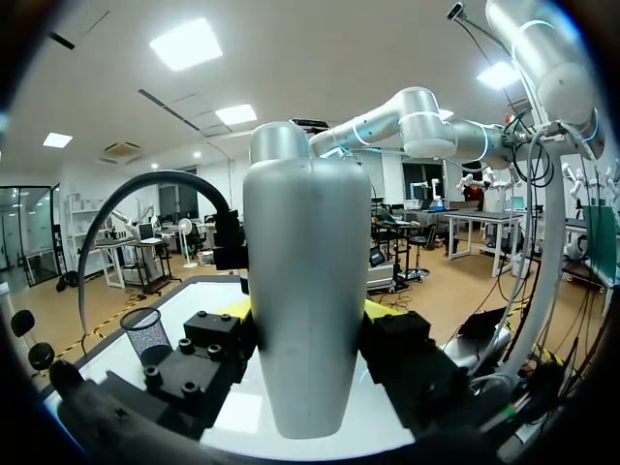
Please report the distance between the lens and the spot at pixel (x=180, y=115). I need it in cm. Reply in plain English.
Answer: The range from the camera to the spot at pixel (x=180, y=115) is 241 centimeters.
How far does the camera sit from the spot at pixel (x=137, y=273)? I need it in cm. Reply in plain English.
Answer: The camera is separated from the spot at pixel (x=137, y=273) by 224 centimeters.
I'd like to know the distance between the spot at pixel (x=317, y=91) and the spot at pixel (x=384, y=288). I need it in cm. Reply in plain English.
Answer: The segment joining the spot at pixel (x=317, y=91) and the spot at pixel (x=384, y=288) has a length of 280 centimeters.
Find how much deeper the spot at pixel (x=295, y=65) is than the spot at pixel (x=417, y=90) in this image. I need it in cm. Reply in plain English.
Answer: Subtracting the depth of the spot at pixel (x=417, y=90) from that of the spot at pixel (x=295, y=65) gives 147 centimeters.
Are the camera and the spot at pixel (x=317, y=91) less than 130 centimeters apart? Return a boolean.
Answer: False
